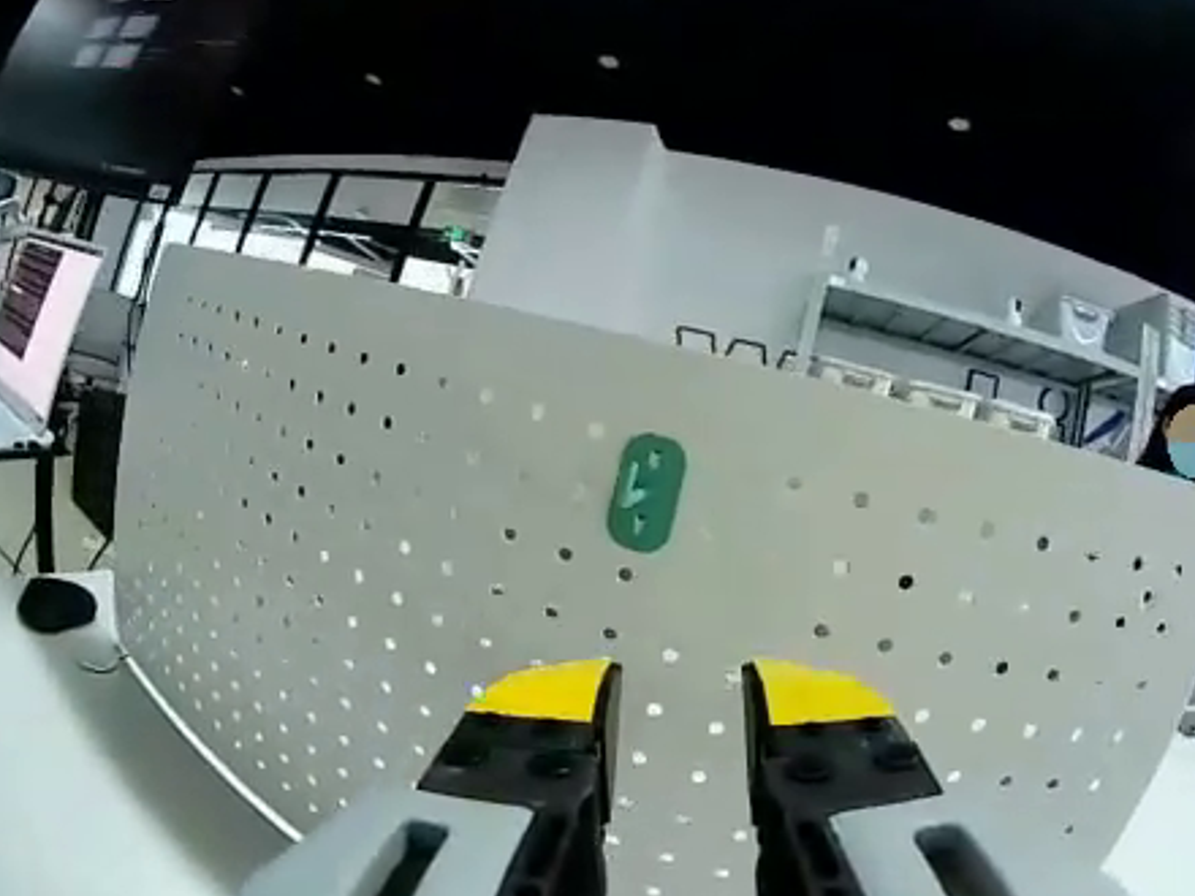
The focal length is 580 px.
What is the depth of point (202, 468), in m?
0.28
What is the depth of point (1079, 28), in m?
1.37
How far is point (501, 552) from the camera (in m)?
0.23
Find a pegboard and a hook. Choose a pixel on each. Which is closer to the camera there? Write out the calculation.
Pegboard: at (368, 541), depth ≈ 24.1 cm
Hook: at (645, 490), depth ≈ 21.5 cm
Depths: 21.5 < 24.1
Closer: hook
